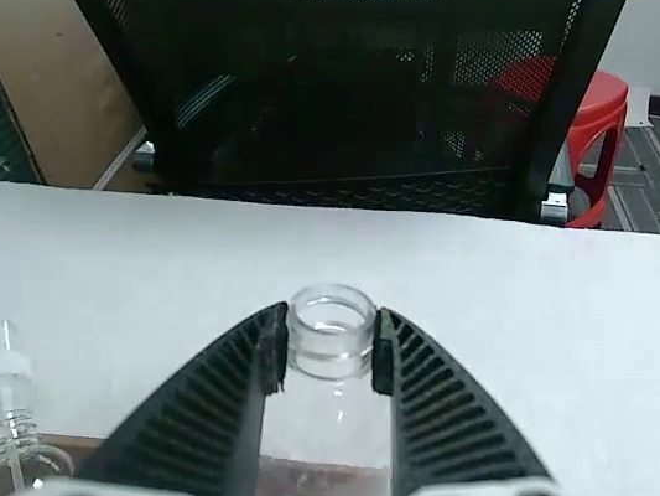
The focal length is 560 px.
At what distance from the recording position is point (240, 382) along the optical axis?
109 millimetres

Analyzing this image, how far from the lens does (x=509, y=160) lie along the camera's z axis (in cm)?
60.4

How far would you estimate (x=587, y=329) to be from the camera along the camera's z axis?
358mm

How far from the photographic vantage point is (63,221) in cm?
47.0

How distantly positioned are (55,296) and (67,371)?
0.249ft

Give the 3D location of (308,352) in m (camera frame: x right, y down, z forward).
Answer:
(-0.005, 0.027, 0.141)

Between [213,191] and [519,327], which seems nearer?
[519,327]

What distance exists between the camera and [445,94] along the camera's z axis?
1.848 ft

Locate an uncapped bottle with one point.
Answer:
(332, 314)

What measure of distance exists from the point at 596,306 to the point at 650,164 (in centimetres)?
190.4

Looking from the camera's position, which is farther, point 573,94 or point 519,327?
point 573,94

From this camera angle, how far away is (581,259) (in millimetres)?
413

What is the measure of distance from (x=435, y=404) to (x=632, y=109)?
8.029 ft

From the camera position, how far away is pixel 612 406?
0.310 metres

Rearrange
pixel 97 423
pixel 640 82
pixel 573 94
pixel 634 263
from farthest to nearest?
pixel 640 82, pixel 573 94, pixel 634 263, pixel 97 423

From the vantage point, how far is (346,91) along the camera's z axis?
0.579 m

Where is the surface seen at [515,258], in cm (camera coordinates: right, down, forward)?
(14.0, 0.8, 41.7)

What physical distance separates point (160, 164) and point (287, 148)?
0.180m
